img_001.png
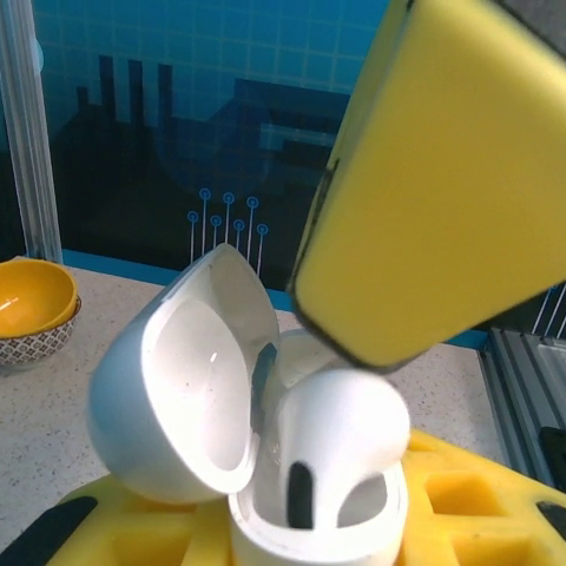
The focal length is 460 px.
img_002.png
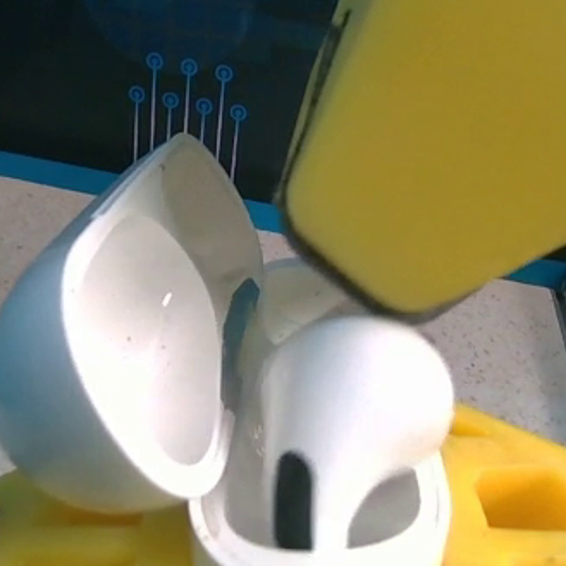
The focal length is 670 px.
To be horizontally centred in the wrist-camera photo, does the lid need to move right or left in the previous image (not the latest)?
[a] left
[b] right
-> [b]
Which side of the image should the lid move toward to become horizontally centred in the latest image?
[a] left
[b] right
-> [b]
